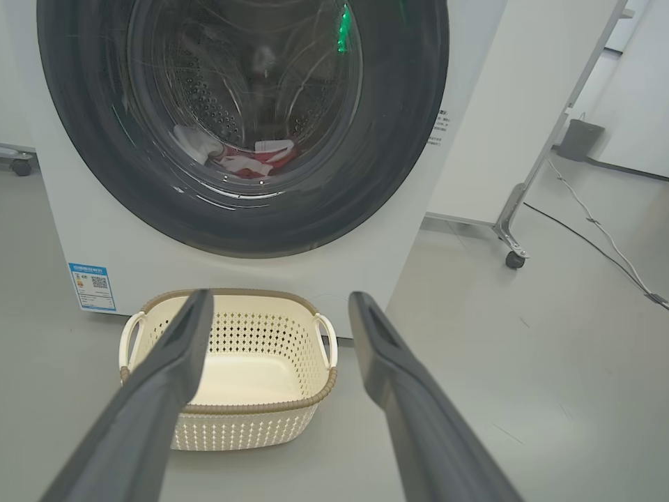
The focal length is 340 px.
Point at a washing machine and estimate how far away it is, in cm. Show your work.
Location: (245, 120)
Endpoints: (41, 168), (440, 168)
Apparent span = 440 - 41 = 399 px
Physical span: about 55.2 cm
Distance = focal length * physical span / apparent span = 340 * 55.2 / 399 = 47.0 cm
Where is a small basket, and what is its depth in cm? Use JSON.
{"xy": [270, 371], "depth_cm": 58.7}
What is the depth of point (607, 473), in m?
0.526
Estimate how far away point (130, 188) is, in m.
0.461
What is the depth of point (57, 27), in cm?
36.2
